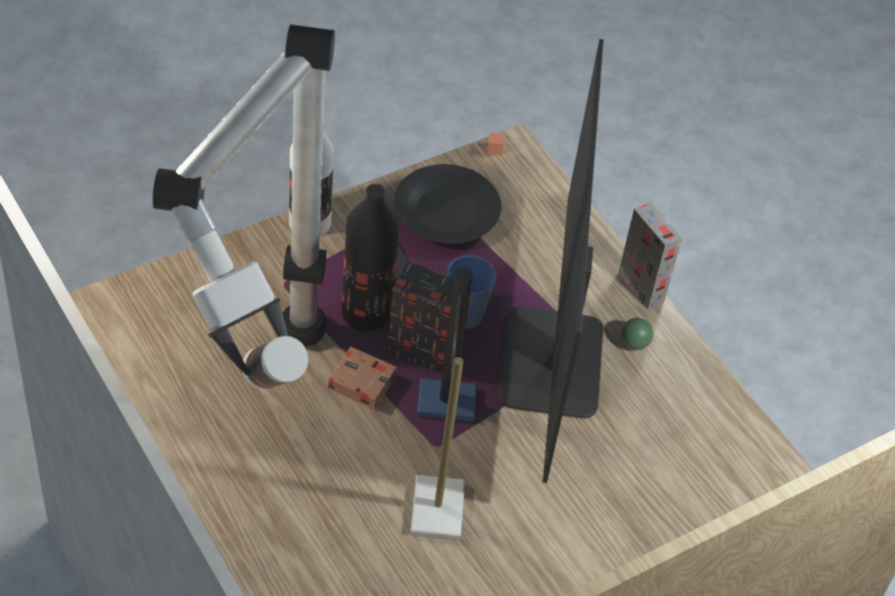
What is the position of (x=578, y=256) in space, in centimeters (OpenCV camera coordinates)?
(19.5, -6.2, 260.7)

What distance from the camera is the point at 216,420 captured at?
9.441 ft

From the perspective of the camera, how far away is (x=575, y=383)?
2974 mm

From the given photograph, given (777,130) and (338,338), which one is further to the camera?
(777,130)

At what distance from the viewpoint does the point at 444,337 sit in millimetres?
2903

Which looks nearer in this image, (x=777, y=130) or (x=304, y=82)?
(x=304, y=82)

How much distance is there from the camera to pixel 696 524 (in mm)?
2824

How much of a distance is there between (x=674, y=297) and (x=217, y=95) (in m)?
1.24

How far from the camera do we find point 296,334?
296.3cm

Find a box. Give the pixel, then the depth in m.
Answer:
(649, 255), 3.031 m

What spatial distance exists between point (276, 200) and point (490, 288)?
1.27 meters

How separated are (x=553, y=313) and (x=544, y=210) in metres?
0.25

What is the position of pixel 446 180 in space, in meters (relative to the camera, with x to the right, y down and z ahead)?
(-0.003, -0.220, 3.252)

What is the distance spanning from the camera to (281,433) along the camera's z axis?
113.06 inches

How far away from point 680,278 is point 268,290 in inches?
69.72

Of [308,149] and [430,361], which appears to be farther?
[430,361]

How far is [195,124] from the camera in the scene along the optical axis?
4257 mm

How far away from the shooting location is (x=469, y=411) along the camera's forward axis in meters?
2.91
